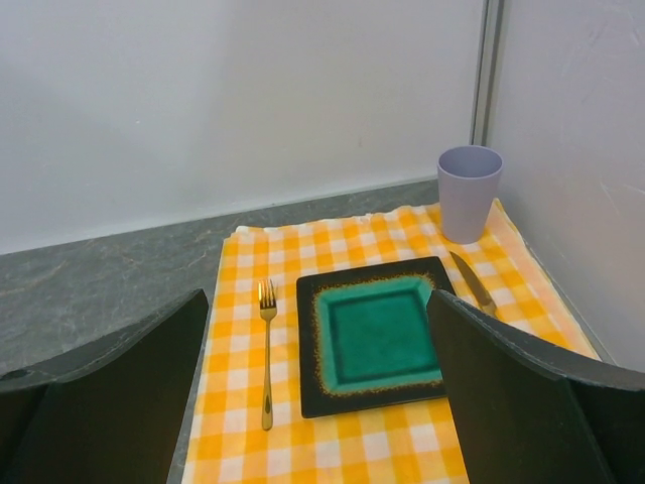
Question: What's the distance to point (576, 250) from the camera position?
(A) 19.7 inches
(B) 42.1 inches
(C) 89.8 inches
Answer: (A)

Question: Along the viewing direction, how far away is point (533, 388)?
(A) 1.6 inches
(B) 3.0 inches
Answer: (B)

Question: Judging by depth only, is point (605, 164) nearer to the viewer than point (152, 17)?
(A) No
(B) Yes
Answer: (B)

Question: Estimate the camera's range to point (230, 268).
(A) 24.7 inches
(B) 45.3 inches
(C) 7.3 inches
(D) 13.4 inches
Answer: (A)

Question: Compute the depth of point (44, 329) in camera coordinates.
(A) 23.8 inches
(B) 243.6 inches
(C) 112.2 inches
(D) 51.6 inches
Answer: (A)

